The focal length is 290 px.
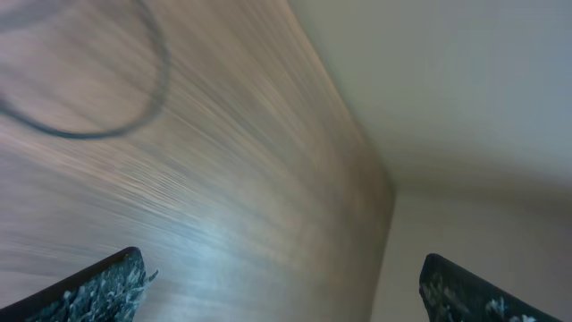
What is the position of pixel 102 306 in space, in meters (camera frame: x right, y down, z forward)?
(-0.049, 0.039, 0.076)

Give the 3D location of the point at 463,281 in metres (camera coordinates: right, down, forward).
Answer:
(0.046, 0.031, 0.075)

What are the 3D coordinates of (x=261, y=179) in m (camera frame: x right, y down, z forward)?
(-0.040, 0.028, 0.457)

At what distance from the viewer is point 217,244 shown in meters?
0.395

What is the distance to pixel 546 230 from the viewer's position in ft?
2.718

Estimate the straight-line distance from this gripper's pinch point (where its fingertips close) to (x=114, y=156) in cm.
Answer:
25.2

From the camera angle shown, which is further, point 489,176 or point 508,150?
point 489,176

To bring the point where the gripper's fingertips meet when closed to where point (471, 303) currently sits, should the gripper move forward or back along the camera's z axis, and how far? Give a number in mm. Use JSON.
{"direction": "back", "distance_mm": 24}

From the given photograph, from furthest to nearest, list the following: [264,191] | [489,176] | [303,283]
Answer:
[489,176], [303,283], [264,191]

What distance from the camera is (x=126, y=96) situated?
285 millimetres

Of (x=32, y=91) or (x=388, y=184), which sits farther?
(x=388, y=184)

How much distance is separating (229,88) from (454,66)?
391mm

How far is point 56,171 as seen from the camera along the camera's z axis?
0.244 metres

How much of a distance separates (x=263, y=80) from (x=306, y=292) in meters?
0.430

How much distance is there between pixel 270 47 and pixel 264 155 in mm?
167

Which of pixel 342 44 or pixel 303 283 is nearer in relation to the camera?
pixel 342 44

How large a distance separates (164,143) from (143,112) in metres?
0.040

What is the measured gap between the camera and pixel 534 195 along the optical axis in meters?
0.791

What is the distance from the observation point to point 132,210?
0.980ft

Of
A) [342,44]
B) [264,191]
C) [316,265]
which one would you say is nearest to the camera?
[264,191]

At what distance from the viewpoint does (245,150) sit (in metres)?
0.424

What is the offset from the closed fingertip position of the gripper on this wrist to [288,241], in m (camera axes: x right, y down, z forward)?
(0.004, 0.113, 0.434)

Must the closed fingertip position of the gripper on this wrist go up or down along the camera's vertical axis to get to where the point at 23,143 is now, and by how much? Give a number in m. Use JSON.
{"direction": "up", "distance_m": 0.048}

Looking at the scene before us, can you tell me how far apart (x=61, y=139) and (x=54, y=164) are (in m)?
0.021

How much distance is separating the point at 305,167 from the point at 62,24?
1.333 ft

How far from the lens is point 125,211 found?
293 millimetres

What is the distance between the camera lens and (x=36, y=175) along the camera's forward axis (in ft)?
0.766
